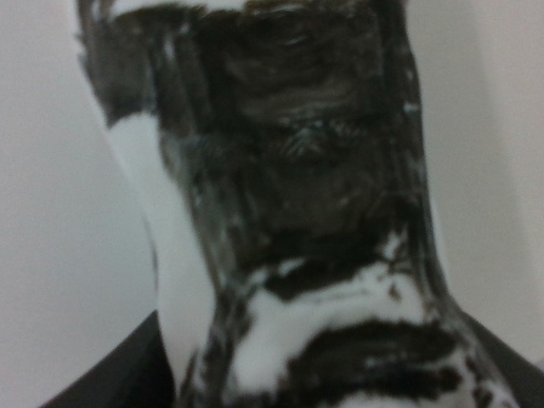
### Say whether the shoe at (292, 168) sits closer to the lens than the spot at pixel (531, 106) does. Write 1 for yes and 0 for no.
1

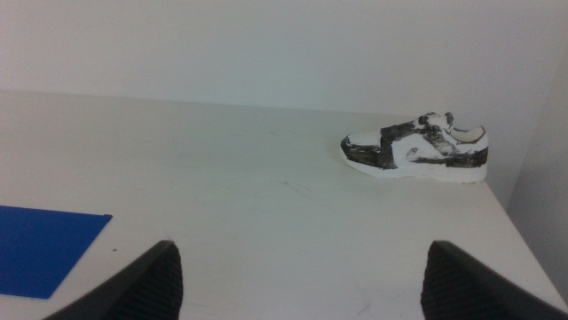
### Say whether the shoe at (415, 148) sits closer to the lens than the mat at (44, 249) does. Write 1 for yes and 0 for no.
0

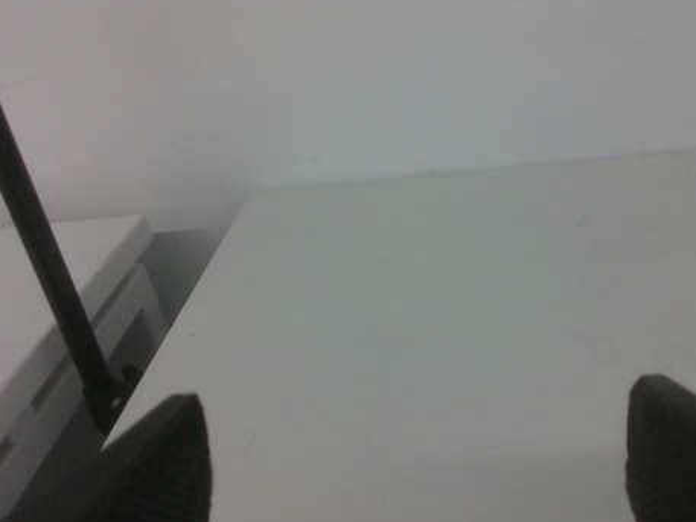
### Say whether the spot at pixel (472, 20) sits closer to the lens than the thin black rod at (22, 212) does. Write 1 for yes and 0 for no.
0

